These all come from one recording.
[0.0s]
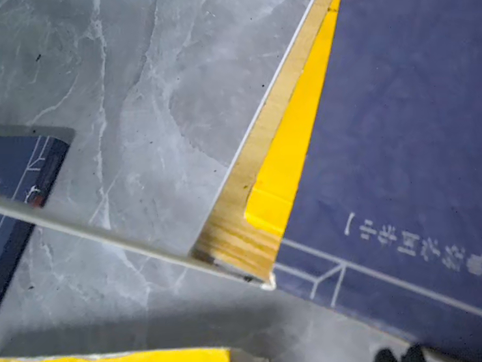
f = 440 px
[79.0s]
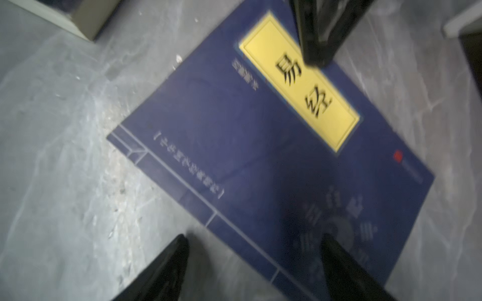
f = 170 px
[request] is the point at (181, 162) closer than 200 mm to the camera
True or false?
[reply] true
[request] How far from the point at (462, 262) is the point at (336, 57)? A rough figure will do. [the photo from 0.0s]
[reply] around 57 mm
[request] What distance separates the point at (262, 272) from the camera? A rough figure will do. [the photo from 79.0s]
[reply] around 105 mm
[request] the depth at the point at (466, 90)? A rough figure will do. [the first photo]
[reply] around 89 mm
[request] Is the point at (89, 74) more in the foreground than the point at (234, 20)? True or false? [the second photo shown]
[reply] true
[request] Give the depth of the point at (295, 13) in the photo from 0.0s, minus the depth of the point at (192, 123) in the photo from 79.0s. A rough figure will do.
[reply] 126 mm
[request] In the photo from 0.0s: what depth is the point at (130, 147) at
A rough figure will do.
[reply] around 260 mm
